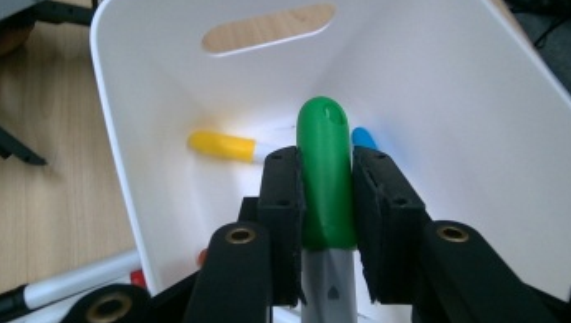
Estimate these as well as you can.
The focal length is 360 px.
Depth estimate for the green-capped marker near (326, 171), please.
9.3 centimetres.
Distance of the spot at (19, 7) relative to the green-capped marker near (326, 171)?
18.7 centimetres.
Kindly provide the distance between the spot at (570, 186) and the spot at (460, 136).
6.4 centimetres.
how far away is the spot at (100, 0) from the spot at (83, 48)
5.8 centimetres.
